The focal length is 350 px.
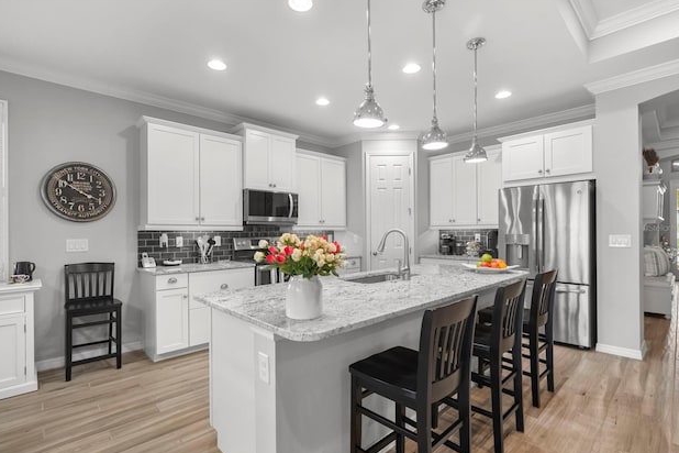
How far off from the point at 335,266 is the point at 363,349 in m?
0.66

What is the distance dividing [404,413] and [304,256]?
121cm

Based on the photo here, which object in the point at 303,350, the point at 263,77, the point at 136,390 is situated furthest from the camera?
the point at 263,77

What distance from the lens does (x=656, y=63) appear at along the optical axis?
3227 mm

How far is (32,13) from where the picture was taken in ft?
8.21

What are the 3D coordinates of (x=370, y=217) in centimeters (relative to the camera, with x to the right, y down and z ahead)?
(49, -15, 554)

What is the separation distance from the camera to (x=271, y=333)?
156 centimetres

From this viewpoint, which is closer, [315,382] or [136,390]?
[315,382]

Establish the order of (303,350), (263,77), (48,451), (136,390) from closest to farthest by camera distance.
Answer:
1. (303,350)
2. (48,451)
3. (136,390)
4. (263,77)

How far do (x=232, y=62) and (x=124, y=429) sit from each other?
2.99 meters

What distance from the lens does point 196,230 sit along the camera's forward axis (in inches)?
160

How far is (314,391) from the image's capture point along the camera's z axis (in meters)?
1.77

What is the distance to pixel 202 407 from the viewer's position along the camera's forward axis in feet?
8.53

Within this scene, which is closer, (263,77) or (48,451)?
(48,451)

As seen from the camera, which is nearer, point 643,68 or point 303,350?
point 303,350

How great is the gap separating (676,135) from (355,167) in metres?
5.31

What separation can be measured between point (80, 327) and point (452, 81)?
4.26 meters

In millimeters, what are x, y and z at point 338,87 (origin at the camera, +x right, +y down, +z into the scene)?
(-7, -1486, 3796)

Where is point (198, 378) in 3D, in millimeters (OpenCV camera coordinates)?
(-1245, 1342, 3109)

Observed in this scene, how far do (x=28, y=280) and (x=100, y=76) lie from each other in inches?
78.9

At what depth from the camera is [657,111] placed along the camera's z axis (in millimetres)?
4808

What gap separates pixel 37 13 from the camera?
250 cm

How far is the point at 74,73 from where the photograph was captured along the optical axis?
3369 millimetres
